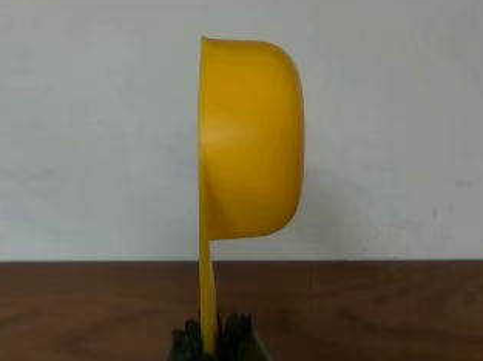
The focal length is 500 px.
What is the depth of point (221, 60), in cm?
11.5
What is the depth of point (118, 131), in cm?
46.6
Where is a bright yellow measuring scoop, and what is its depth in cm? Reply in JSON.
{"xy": [250, 105], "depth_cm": 10.9}
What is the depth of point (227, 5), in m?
0.388
